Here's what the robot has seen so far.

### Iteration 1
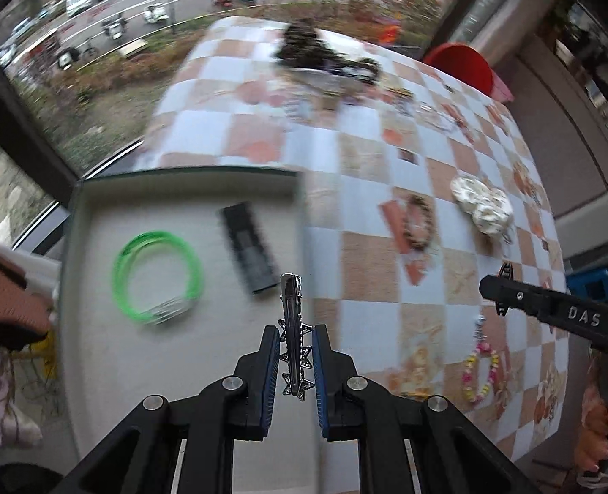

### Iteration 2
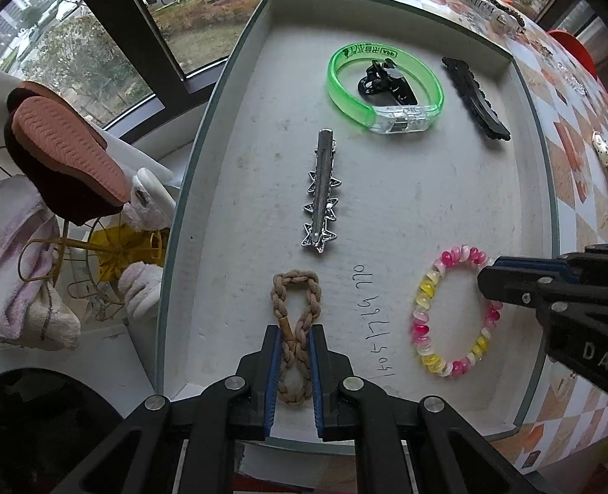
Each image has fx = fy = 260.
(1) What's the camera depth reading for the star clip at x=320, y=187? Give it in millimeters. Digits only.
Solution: 129
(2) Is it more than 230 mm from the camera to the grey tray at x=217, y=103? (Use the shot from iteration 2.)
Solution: nope
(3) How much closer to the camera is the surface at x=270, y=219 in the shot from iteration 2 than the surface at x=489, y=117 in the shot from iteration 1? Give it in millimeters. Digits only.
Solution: 300
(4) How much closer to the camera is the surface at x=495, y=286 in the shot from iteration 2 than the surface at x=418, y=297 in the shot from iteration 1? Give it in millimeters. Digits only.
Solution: 138
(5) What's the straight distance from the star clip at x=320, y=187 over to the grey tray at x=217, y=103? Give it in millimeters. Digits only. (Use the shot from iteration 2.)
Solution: 69
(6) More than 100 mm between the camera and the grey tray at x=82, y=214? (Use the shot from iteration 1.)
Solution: yep
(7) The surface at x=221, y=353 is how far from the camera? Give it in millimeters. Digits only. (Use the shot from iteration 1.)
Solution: 188
